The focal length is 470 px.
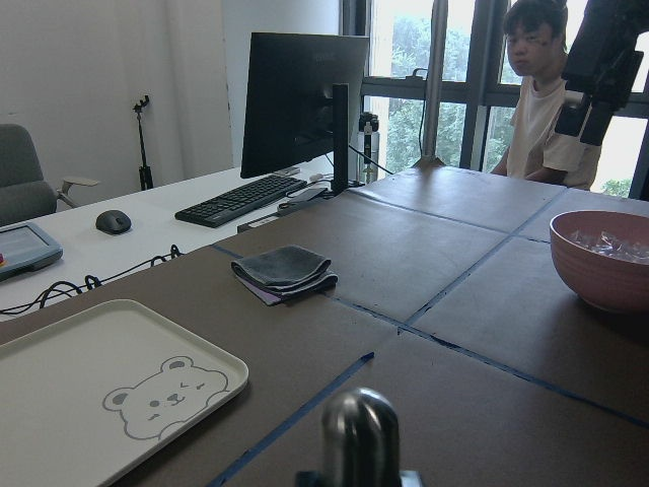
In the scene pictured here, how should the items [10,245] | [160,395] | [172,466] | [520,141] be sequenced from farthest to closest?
[520,141] → [10,245] → [160,395] → [172,466]

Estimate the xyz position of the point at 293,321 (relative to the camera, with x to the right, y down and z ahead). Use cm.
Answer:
(-4.1, 9.7, 61.4)

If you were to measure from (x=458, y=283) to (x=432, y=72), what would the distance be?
76.7 centimetres

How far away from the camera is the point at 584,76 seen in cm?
41.3

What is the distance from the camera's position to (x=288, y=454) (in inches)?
16.41

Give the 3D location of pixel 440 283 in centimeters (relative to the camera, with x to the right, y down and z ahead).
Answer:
(17.3, 5.6, 70.8)

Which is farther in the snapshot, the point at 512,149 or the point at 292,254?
the point at 512,149

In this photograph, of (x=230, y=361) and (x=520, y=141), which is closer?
(x=230, y=361)

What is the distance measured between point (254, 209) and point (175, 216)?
20.7 cm

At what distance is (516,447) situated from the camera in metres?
0.423

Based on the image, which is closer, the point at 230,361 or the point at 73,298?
the point at 230,361

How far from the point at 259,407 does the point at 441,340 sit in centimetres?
23.8

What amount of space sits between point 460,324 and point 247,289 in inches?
11.88

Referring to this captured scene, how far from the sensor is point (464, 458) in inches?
16.25

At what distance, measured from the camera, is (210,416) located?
458mm

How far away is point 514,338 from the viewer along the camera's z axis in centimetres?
57.8

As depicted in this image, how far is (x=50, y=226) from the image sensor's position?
1183 millimetres

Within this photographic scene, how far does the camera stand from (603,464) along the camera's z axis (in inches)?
15.96

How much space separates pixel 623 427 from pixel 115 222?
1095mm

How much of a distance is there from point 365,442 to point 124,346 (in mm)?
496

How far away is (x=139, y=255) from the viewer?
103.4 cm

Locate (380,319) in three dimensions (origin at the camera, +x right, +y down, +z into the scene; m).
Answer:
(0.073, 0.096, 0.620)

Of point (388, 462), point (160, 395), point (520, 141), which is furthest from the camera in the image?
point (520, 141)
